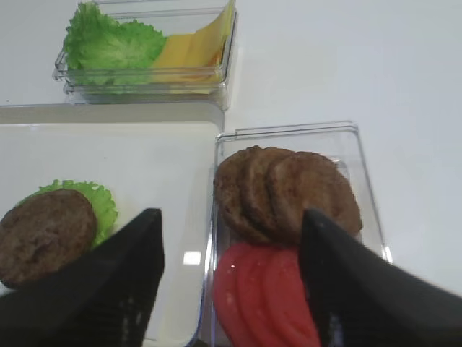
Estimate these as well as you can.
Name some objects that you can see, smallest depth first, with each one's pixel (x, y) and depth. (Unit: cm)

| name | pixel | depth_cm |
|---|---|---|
| red tomato slice | [224, 290] | 25.8 |
| red tomato slice | [283, 288] | 26.4 |
| red tomato slice | [252, 266] | 27.6 |
| brown burger patty | [255, 200] | 28.3 |
| brown burger patty | [297, 182] | 29.4 |
| brown burger patty | [227, 178] | 30.0 |
| brown burger patty | [41, 235] | 31.6 |
| green lettuce leaf | [100, 199] | 35.0 |
| clear plastic container | [340, 142] | 36.9 |
| clear plastic container | [214, 84] | 38.1 |
| white cutting board | [144, 162] | 39.2 |
| yellow cheese slice | [206, 42] | 41.5 |
| yellow cheese slice | [176, 48] | 43.6 |
| green lettuce leaf | [94, 40] | 43.7 |

